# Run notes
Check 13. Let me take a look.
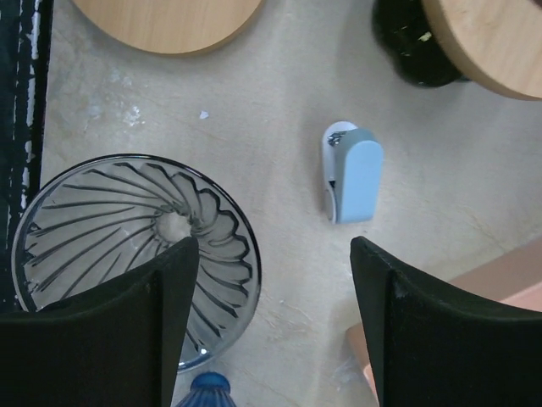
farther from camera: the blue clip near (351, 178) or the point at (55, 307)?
blue clip near (351, 178)
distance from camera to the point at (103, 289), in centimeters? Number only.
8.8
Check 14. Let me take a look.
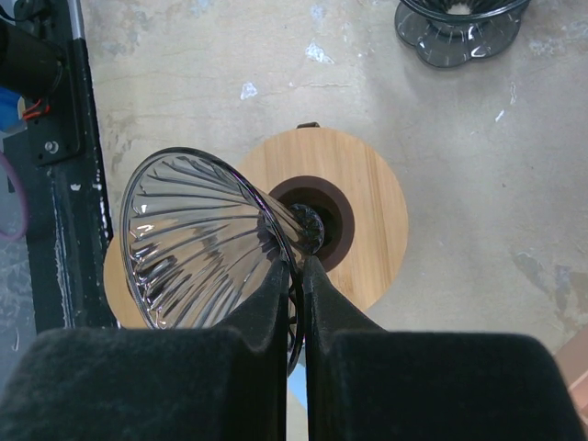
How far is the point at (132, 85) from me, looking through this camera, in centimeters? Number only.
37.7
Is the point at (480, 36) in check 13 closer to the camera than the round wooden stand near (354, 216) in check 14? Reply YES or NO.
YES
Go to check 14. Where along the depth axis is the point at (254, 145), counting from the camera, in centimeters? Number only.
33.3
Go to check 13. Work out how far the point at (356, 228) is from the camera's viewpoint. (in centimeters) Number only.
24.2
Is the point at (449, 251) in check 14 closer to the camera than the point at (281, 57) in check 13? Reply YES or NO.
NO
